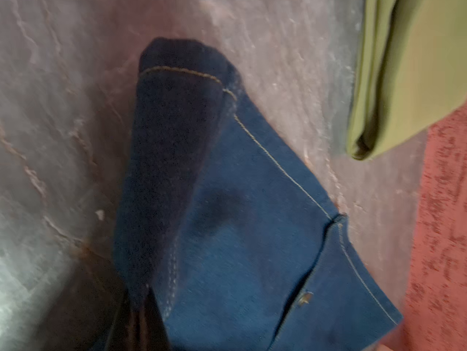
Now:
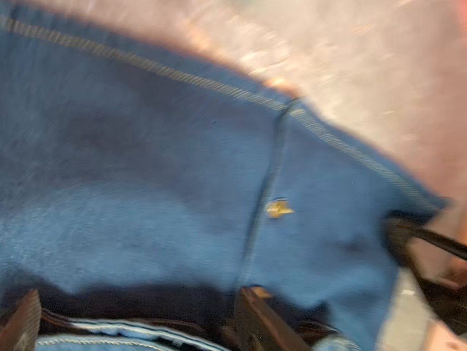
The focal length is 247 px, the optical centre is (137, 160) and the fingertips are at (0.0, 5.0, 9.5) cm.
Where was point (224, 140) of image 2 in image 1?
[294, 236]
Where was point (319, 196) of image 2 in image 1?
[324, 293]
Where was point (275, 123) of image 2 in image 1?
[324, 231]
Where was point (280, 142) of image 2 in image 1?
[322, 246]
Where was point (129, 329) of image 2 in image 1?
out of view
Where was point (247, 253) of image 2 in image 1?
[277, 333]
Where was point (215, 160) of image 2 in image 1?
[284, 251]
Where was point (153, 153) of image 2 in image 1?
[254, 235]
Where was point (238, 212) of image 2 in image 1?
[282, 298]
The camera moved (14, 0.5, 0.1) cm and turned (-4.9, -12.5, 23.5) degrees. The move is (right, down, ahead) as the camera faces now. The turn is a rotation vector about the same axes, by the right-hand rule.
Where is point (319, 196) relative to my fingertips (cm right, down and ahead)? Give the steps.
In image 1: (324, 293)
Lens distortion: small
Corrected for the turn = (324, 293) rotated by (4.9, 12.5, -23.5) degrees = (464, 182)
Shift in x = 464 - 319 = 145 px
Pixels from centre = 464 - 137 = 327 px
Depth = (focal length × move right - pixels from centre × move ahead) / shift = (247 × 14 - 327 × 0.1) / 145 = (3458 - 32.7) / 145 = 3425.3 / 145 = 23.6 cm
Right of the camera ≈ 17.4 cm
Down from the camera ≈ 3.3 cm
Offset = (right, down, depth) - fingertips = (17.4, 3.3, 23.6) - (0.0, 5.0, 9.5) = (17.4, -1.7, 14.1) cm
Would the fingertips close on that exact spot? no
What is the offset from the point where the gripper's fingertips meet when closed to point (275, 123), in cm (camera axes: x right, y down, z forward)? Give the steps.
In image 1: (324, 231)
Lens distortion: small
Corrected for the turn = (324, 231) rotated by (4.9, 12.5, -23.5) degrees = (437, 113)
Shift in x = 437 - 275 = 162 px
Pixels from centre = 437 - 137 = 300 px
Depth = (focal length × move right - pixels from centre × move ahead) / shift = (247 × 14 - 300 × 0.1) / 162 = (3458 - 30) / 162 = 3428 / 162 = 21.2 cm
Right of the camera ≈ 11.8 cm
Down from the camera ≈ -2.9 cm
Offset = (right, down, depth) - fingertips = (11.8, -2.9, 21.2) - (0.0, 5.0, 9.5) = (11.8, -7.9, 11.7) cm
Would the fingertips close on that exact spot? no
